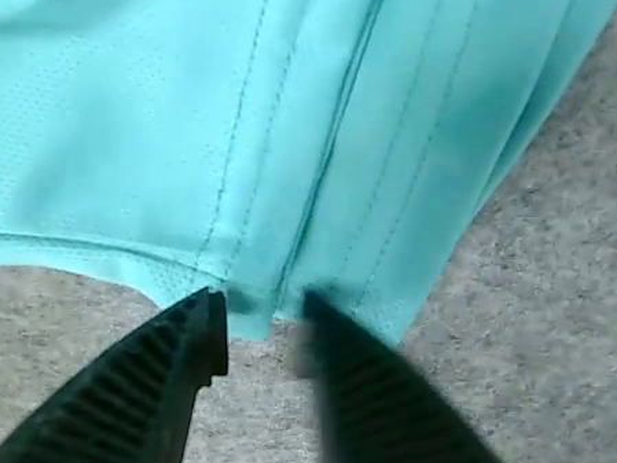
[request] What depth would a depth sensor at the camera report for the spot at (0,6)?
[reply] 11.8 cm
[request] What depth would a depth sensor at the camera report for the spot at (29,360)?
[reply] 18.9 cm
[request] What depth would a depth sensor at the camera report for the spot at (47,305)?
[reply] 17.5 cm
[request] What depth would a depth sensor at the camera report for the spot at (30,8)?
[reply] 11.9 cm
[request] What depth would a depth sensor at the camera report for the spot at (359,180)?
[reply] 13.8 cm
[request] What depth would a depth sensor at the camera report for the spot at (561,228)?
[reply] 16.0 cm
